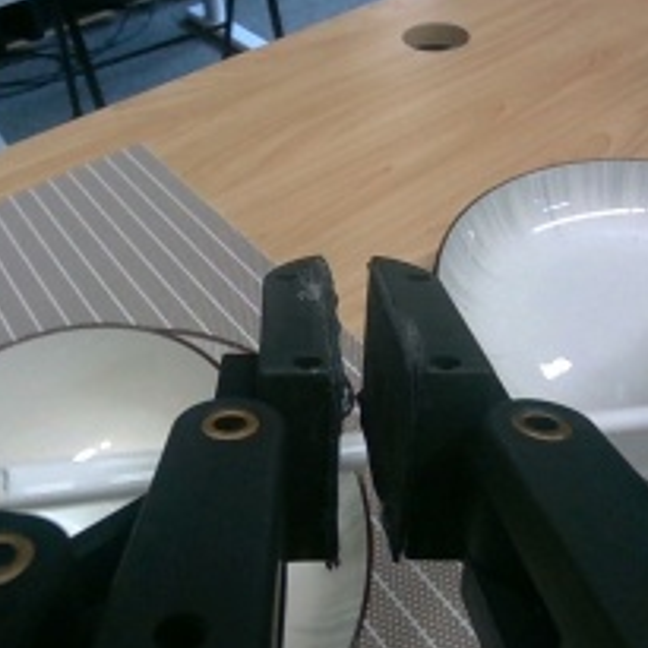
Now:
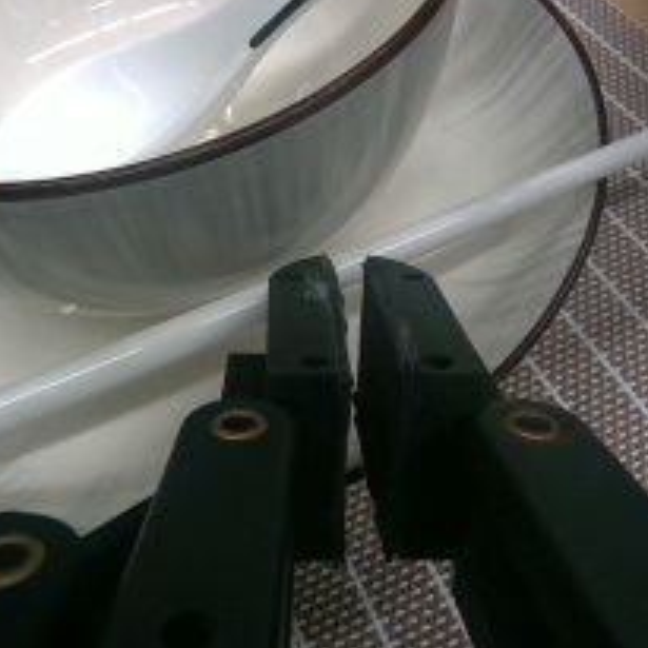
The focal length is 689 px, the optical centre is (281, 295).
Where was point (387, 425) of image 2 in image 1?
on the gripper
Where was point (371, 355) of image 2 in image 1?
on the gripper
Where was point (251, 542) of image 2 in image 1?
on the gripper
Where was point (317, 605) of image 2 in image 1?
out of view
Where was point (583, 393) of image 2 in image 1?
out of view
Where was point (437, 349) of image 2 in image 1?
on the gripper
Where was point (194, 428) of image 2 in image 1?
on the gripper
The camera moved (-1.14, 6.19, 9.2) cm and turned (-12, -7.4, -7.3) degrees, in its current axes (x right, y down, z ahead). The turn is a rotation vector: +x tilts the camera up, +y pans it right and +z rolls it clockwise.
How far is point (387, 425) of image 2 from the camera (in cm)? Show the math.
Match in image 1: it moves with the camera, so can't triangulate
Estimated depth ≈ 7.8 cm
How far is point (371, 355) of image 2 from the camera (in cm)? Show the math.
Match in image 1: it moves with the camera, so can't triangulate
Estimated depth ≈ 8.7 cm
